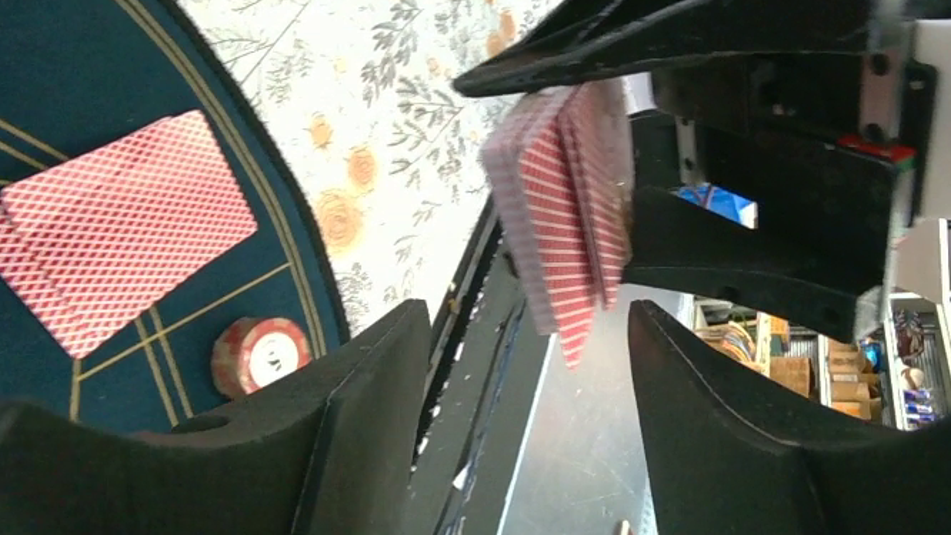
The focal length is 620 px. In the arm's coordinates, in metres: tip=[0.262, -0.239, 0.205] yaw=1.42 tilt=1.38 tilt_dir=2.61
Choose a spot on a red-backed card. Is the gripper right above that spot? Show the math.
Red-backed card: at (130, 214)
Where the gripper would land: (97, 336)
Gap right in the picture: about 0.003 m
Gap up in the picture: about 0.049 m
Picture right, in the arm's axes = (cos(yaw), sin(yaw)) = (cos(1.42), sin(1.42)) = (0.150, 0.989)
Picture up, in the arm's axes = (-sin(yaw), cos(yaw)) = (-0.989, 0.150)
Move = gap right * picture right + gap up * picture up = 0.003 * (0.150, 0.989) + 0.049 * (-0.989, 0.150) = (-0.048, 0.010) m
New position = tip + move = (0.262, -0.239) + (-0.048, 0.010) = (0.214, -0.229) m
Length of the move = sqrt((-0.048)^2 + 0.010^2) = 0.049 m
Lined up (within 0.02 m)? 0.049 >= 0.02, so no
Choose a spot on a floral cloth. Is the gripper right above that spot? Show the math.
Floral cloth: at (346, 29)
Where the gripper would land: (97, 336)
Gap right in the picture: about 0.108 m
Gap up in the picture: about 0.200 m
Picture right, in the arm's axes = (cos(yaw), sin(yaw)) = (cos(1.42), sin(1.42)) = (0.150, 0.989)
Picture up, in the arm's axes = (-sin(yaw), cos(yaw)) = (-0.989, 0.150)
Move = gap right * picture right + gap up * picture up = 0.108 * (0.150, 0.989) + 0.200 * (-0.989, 0.150) = (-0.182, 0.137) m
New position = tip + move = (0.262, -0.239) + (-0.182, 0.137) = (0.080, -0.102) m
Length of the move = sqrt((-0.182)^2 + 0.137^2) = 0.228 m
Lined up (within 0.02 m)? 0.228 >= 0.02, so no
